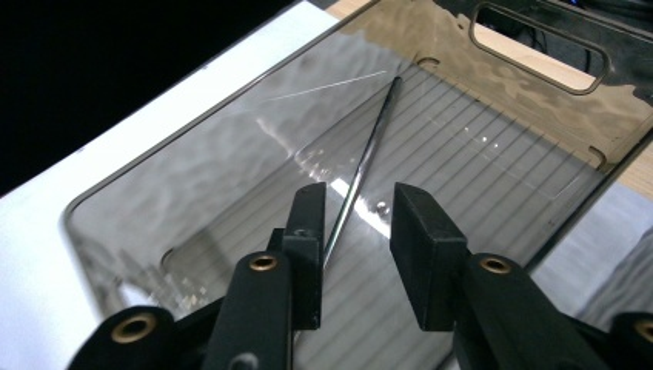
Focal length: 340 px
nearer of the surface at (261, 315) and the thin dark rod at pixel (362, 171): The surface at (261, 315)
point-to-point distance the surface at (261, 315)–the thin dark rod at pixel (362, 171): 18 cm
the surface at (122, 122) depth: 29 cm
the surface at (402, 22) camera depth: 24 cm
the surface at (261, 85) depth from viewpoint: 18 cm
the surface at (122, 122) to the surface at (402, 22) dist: 24 cm
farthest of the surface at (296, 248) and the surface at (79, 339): The surface at (79, 339)
